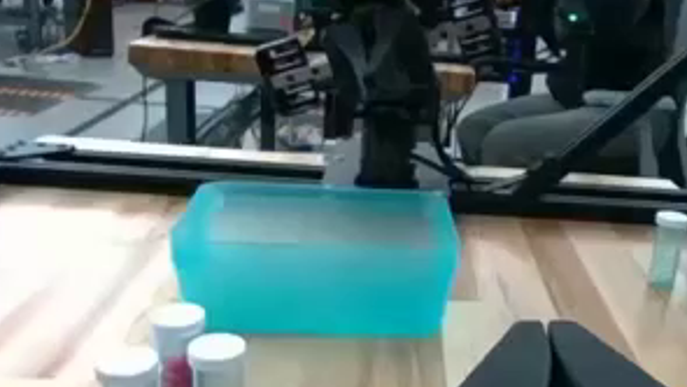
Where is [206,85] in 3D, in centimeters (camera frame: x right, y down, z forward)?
(-34.7, -28.1, 209.9)

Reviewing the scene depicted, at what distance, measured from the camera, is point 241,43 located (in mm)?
1900

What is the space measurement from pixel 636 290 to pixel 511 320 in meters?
0.13

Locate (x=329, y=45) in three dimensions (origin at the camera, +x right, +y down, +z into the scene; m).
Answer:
(-0.009, -0.123, 0.650)

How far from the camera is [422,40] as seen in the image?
0.64 metres

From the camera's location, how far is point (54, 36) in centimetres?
532.4

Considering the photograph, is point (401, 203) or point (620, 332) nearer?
point (620, 332)

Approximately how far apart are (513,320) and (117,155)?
0.49 m

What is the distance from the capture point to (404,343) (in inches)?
19.90

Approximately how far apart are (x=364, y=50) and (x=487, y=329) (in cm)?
25.3

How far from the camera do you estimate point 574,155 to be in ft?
2.46

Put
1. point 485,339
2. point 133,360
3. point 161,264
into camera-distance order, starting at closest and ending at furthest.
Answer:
point 133,360
point 485,339
point 161,264

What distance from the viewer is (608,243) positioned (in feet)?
2.29

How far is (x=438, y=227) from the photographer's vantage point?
1.768 feet

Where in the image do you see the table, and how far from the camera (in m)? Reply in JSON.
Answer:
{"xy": [520, 292], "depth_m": 0.588}

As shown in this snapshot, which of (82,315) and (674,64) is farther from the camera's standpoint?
(674,64)

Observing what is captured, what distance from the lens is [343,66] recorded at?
645mm

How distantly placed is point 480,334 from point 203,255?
192mm
